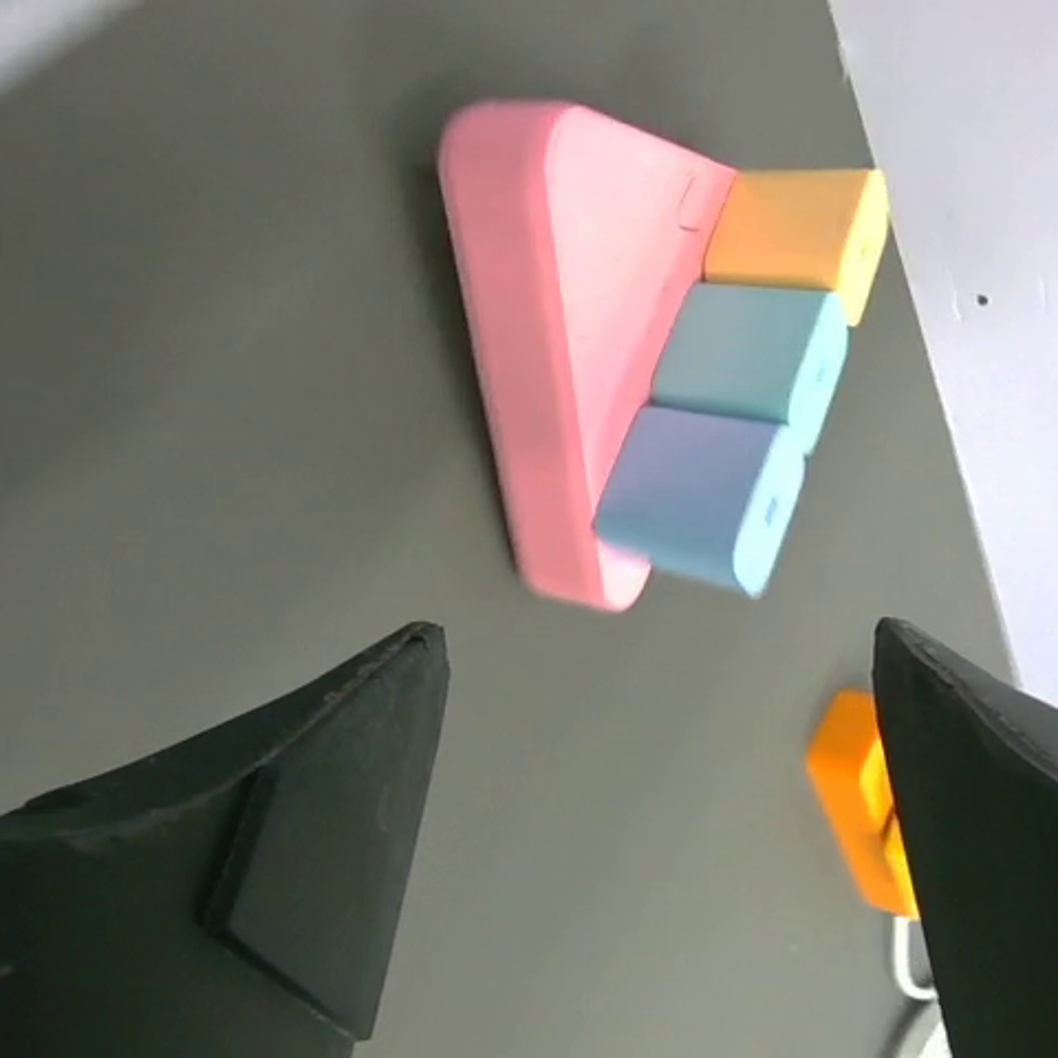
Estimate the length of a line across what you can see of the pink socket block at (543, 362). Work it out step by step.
Actual span ≈ 10.7 cm
Edges: (509, 524), (598, 112)
Apparent span = √((598 - 509)² + (524 - 112)²) = 422 px
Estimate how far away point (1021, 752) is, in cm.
8.9
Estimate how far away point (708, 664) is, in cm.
34.2
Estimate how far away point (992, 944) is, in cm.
9.5
